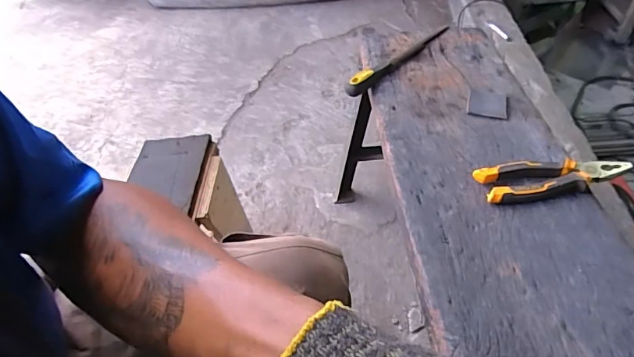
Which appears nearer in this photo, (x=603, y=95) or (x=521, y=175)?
(x=521, y=175)

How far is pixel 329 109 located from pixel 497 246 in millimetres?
945

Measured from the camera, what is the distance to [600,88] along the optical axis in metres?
1.855

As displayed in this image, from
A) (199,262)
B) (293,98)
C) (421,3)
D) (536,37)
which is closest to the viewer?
(199,262)

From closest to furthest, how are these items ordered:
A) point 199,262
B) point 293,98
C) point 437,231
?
point 199,262 → point 437,231 → point 293,98

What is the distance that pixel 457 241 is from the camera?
0.532m

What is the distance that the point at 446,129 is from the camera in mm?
671

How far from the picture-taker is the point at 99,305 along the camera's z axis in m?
0.264

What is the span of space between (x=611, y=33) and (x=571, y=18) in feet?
0.658

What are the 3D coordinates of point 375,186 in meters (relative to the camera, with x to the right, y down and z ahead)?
(0.153, 0.020, 1.152)

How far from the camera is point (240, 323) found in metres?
0.216

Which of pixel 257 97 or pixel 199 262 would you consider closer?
pixel 199 262

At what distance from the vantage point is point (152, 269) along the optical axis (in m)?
0.249

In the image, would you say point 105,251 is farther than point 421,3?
No

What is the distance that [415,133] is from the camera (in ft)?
2.172

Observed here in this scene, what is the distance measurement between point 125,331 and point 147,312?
0.086 feet

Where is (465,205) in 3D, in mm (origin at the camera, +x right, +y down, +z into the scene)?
(190, 34, 566)

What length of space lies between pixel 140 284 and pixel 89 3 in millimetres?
2162

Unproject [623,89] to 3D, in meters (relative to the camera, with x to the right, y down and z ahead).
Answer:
(1.272, -0.370, 1.837)

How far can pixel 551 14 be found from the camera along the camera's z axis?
205.1 cm

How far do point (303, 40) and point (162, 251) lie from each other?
5.090 feet

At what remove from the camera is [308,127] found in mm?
1343

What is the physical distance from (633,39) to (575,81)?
1.509 feet
